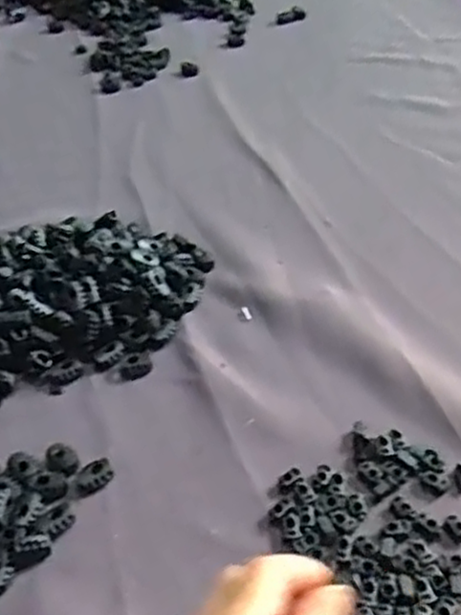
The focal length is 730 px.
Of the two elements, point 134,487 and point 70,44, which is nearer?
point 134,487

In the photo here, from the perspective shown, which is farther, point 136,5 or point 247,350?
point 136,5

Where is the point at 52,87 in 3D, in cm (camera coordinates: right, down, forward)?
(-20.5, -25.3, 85.0)

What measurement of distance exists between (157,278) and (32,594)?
23.5 cm

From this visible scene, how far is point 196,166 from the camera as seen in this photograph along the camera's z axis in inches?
27.10

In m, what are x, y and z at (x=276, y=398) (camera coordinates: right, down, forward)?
(0.030, 0.059, 0.472)

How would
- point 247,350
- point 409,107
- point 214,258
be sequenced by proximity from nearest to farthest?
1. point 247,350
2. point 214,258
3. point 409,107

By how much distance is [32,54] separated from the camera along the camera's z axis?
3.016 ft

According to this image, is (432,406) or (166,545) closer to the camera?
(166,545)

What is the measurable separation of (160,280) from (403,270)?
0.181 metres

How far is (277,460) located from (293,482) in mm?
20

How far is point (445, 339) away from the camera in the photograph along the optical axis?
0.492 meters

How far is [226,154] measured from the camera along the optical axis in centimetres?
70.0

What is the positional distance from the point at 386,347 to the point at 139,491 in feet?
0.616

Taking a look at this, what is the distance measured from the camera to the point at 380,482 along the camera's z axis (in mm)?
415

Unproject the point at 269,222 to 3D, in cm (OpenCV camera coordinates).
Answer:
(3.3, -7.1, 61.6)

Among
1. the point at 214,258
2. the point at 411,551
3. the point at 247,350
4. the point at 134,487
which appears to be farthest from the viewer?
the point at 214,258

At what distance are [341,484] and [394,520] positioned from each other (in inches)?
1.41

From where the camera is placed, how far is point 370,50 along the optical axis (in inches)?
32.74

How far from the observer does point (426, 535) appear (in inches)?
15.25

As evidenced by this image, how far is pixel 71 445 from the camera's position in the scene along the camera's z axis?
0.461 m

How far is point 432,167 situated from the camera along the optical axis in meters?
0.657

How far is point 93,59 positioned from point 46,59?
0.222 feet
